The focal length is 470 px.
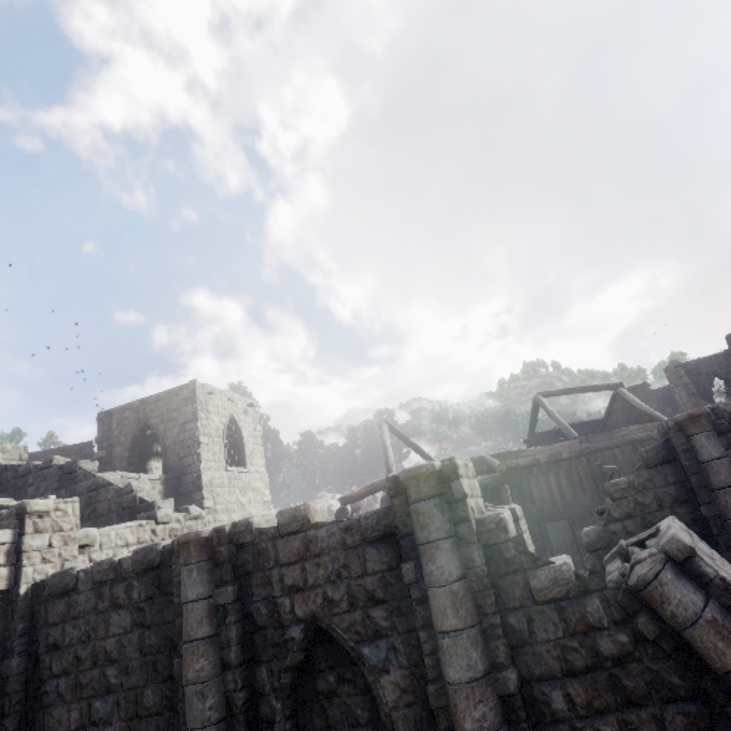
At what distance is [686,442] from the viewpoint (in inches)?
421

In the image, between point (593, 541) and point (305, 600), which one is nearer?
point (305, 600)

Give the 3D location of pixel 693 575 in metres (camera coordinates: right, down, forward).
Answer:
(4.46, 2.85, 6.24)

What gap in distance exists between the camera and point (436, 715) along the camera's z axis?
7213mm

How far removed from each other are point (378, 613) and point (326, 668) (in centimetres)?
145

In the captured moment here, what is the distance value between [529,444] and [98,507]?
2337cm

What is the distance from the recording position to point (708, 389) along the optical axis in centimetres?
3098

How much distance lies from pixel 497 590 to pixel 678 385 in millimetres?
30461

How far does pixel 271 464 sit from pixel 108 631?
5802 centimetres

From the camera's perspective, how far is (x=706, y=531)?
34.0 ft

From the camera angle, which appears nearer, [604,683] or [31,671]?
[604,683]

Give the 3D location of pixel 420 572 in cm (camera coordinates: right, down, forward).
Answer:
(92, 329, 775)

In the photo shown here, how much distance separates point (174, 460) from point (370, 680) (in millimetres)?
18856

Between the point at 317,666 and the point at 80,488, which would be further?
the point at 80,488

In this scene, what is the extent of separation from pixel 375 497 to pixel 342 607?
132ft

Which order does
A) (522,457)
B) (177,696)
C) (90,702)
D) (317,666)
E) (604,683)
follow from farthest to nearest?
(522,457) > (90,702) > (177,696) > (317,666) > (604,683)

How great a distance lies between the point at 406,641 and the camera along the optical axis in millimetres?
7850

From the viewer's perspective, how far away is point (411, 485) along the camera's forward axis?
7.86 m

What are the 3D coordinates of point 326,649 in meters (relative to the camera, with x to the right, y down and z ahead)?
(-0.62, 4.89, 8.65)

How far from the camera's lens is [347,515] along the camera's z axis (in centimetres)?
1960

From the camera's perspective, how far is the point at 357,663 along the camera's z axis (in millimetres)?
8368

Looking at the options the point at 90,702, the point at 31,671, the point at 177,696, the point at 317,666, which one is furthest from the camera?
the point at 31,671

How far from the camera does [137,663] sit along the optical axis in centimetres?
984
